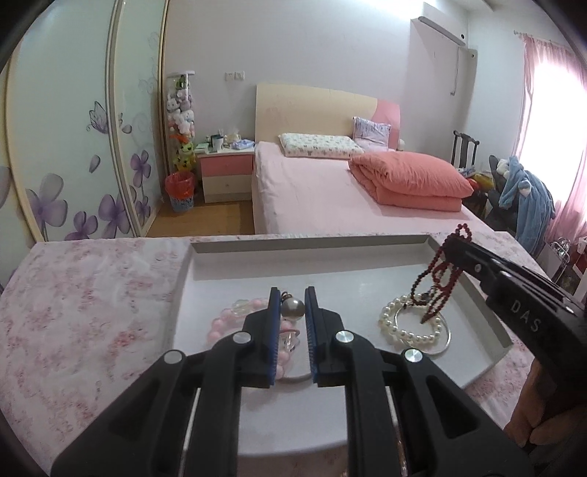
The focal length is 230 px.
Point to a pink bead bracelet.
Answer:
(223, 323)

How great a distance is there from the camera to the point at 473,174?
173.5 centimetres

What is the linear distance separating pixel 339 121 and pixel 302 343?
7.194 feet

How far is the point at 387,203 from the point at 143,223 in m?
1.70

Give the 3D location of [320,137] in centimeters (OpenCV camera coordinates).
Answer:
(24.4, -90.7, 185.6)

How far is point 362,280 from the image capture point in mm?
258

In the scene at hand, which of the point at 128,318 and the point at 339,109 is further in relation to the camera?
the point at 339,109

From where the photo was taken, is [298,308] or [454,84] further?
[454,84]

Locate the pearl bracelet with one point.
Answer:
(406, 334)

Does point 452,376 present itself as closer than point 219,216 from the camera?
Yes

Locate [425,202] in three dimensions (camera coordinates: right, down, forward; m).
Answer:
(0.764, -0.210, 1.122)

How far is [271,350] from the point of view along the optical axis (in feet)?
0.24

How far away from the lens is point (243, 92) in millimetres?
1697

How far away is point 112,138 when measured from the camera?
93.6 centimetres

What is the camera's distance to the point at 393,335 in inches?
7.69

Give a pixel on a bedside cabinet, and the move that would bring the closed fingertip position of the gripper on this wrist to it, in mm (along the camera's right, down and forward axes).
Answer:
(225, 176), offset (-564, -566, 1664)

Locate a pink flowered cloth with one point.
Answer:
(87, 304)

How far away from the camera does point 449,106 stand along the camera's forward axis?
2.00 metres

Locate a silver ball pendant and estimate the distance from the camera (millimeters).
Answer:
(292, 307), 119 millimeters

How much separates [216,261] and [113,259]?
0.17 metres

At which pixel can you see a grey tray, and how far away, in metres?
(308,243), 0.266 metres

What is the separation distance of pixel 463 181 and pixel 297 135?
1.41 meters

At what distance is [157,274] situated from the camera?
23.7cm
